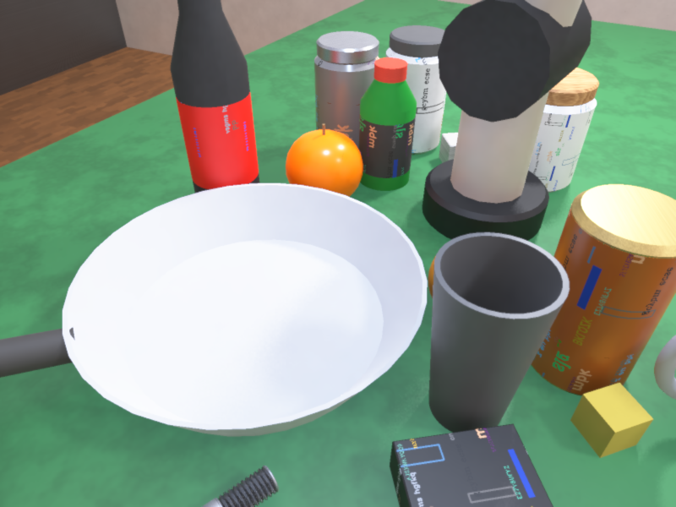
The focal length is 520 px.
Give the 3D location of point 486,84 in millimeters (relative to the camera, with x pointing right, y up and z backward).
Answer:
(108, 123, -374)

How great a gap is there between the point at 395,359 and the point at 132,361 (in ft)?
0.586

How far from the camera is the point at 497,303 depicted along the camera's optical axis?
30.1 cm

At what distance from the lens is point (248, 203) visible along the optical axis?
0.446m

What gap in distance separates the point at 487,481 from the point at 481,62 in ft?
0.902

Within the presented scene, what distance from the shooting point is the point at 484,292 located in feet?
0.985

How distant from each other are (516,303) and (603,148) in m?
0.398

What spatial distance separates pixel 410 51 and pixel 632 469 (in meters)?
0.401

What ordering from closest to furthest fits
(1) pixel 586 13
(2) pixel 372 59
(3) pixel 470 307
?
(3) pixel 470 307 < (1) pixel 586 13 < (2) pixel 372 59

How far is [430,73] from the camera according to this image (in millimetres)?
520

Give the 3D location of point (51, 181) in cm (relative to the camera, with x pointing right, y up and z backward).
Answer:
(-29.8, 7.5, -53.6)

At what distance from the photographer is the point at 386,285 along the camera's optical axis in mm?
391

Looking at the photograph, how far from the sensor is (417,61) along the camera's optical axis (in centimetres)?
51.4

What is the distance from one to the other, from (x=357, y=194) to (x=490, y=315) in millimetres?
302

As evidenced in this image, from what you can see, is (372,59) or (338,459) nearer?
(338,459)

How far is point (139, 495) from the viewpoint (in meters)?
0.280

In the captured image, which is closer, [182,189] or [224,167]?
[224,167]

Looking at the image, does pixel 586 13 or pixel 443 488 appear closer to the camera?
pixel 443 488

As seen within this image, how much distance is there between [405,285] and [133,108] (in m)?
0.495

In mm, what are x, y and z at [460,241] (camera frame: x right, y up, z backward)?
(66, 7, -276)

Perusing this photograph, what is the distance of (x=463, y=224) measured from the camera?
43.8 cm

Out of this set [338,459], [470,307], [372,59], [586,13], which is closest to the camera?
[470,307]

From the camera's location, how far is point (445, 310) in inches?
9.95
